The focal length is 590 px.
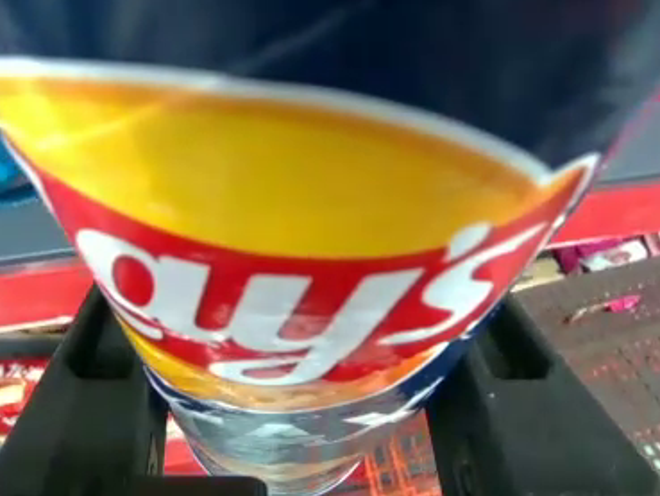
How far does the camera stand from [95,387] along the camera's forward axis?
79 mm

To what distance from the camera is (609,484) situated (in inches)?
2.93

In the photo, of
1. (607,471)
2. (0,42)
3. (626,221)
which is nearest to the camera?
(0,42)

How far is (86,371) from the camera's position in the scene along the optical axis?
0.085m

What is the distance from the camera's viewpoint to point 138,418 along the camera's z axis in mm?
77

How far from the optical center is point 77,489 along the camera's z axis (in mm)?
67

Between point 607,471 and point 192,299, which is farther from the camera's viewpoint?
point 607,471

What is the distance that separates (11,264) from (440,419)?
30.5 centimetres

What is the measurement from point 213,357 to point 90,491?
0.074 ft

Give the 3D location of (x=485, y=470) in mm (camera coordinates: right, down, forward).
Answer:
(20, 29, 81)

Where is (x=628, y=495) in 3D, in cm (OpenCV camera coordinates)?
(3.4, 2.8, 7.4)

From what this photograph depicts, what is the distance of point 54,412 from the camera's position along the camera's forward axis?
2.97 inches

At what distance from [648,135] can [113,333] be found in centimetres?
49.5

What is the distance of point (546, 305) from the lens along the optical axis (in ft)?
1.564

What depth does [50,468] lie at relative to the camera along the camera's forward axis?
69mm

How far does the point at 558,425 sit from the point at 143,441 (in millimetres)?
54

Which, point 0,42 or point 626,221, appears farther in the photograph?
point 626,221

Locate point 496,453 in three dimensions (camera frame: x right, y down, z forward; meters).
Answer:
(0.020, 0.025, 0.077)

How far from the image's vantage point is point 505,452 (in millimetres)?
76

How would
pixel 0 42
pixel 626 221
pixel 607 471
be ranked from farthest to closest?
pixel 626 221 > pixel 607 471 > pixel 0 42

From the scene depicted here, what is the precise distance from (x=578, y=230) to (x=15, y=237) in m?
0.400

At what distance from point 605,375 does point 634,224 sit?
0.125 m

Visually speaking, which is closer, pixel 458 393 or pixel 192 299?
pixel 192 299
